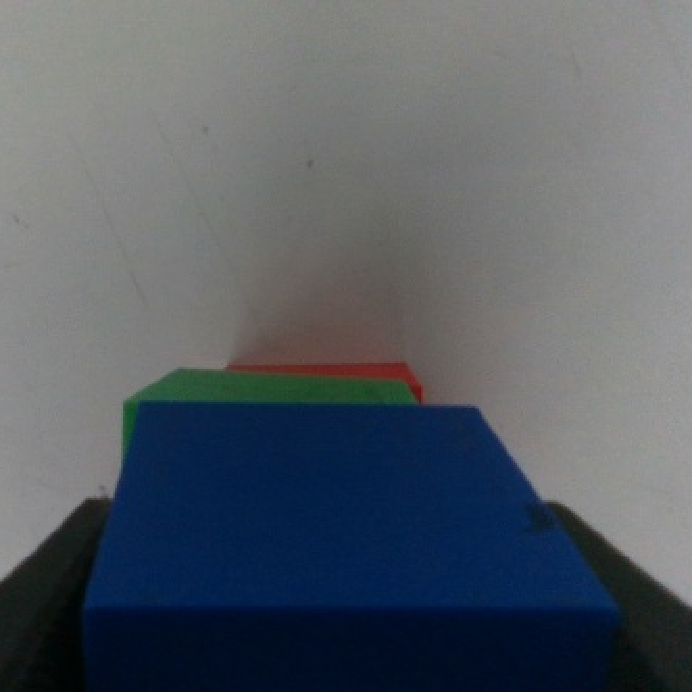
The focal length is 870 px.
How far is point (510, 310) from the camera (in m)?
0.234
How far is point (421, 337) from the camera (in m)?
0.235
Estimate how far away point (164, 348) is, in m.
0.238
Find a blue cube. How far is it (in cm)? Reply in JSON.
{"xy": [343, 548], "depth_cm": 10.3}
